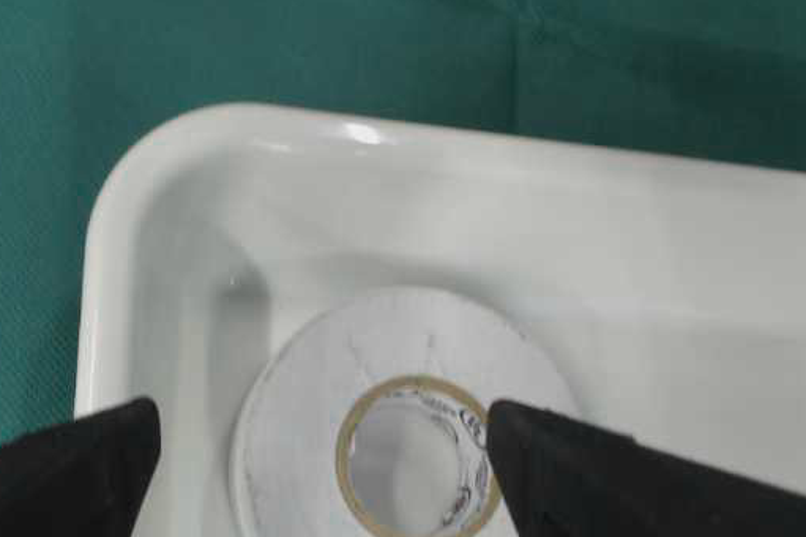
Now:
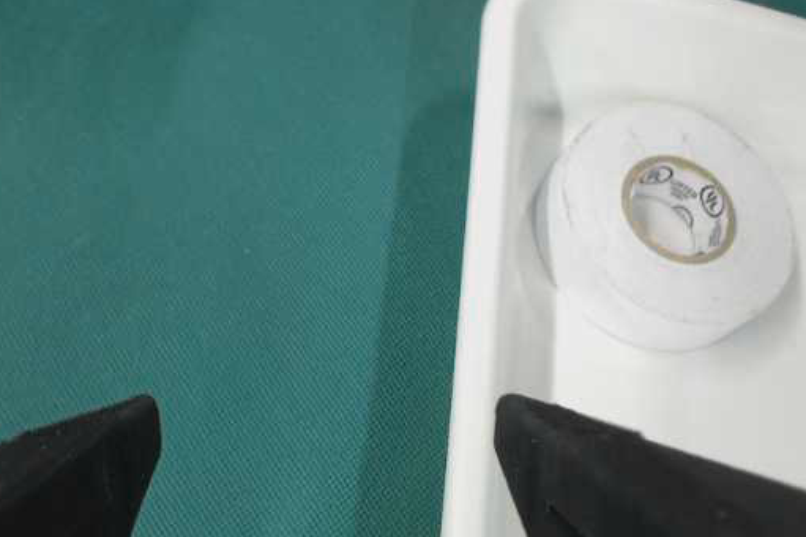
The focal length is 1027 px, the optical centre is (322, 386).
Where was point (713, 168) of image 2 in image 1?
[473, 382]
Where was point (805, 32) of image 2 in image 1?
[595, 174]
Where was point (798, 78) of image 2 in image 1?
[594, 227]
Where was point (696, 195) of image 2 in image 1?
[456, 414]
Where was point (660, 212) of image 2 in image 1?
[419, 427]
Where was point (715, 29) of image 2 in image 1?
[462, 183]
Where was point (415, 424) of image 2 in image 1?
out of view
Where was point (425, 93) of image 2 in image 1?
[57, 295]
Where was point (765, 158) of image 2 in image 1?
[564, 313]
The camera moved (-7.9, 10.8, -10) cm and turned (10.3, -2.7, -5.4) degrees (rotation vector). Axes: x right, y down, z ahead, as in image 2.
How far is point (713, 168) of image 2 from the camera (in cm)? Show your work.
Match in image 1: (473, 382)
Lens distortion: small
Without the rotation = (473, 382) rotated by (-10.3, 2.7, 5.4) degrees = (517, 586)
Parallax in y = 586 - 168 = 418 px
Pixels from centre = 586 - 386 = 200 px
Depth = (focal length · move down - pixels from centre · move ahead) / parallax = (1027 · 10.8 - 200 · (-10)) / 418 = (11091.6 - (-2000)) / 418 = 13091.6 / 418 = 31.3 cm
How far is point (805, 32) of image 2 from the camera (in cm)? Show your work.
Match in image 1: (595, 174)
Lens distortion: small
Without the rotation = (595, 174) rotated by (-10.3, 2.7, 5.4) degrees = (652, 388)
Parallax in y = 388 - 32 = 356 px
Pixels from centre = 388 - 386 = 2 px
Depth = (focal length · move down - pixels from centre · move ahead) / parallax = (1027 · 10.8 - 2 · (-10)) / 356 = (11091.6 - (-20)) / 356 = 11111.6 / 356 = 31.2 cm
